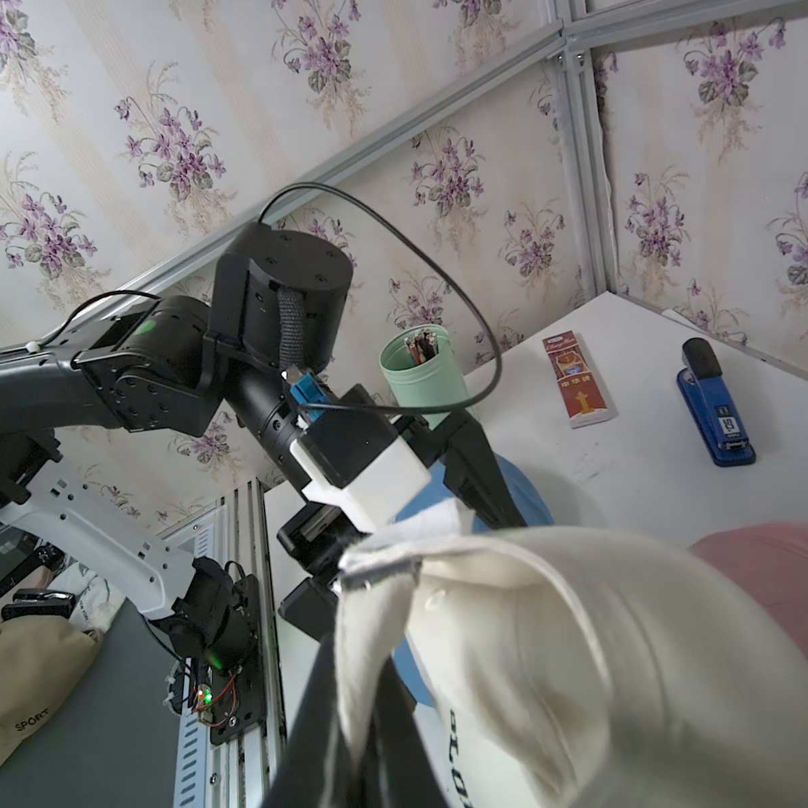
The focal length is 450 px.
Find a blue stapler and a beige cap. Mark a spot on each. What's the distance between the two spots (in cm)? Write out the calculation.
Blue stapler: pixel (713, 406), depth ≈ 50.9 cm
Beige cap: pixel (3, 700), depth ≈ 62.5 cm
Gap in the image plane ≈ 96.5 cm
Depth gap = 62.5 - 50.9 = 11.6 cm
Total distance = √(gap in the image plane² + depth gap²) = √(96.5² + 11.6²) = 97.2 cm
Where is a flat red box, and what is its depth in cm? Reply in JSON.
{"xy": [576, 378], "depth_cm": 66.9}
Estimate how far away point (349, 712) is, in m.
0.071
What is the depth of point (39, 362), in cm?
30.1
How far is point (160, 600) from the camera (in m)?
0.498
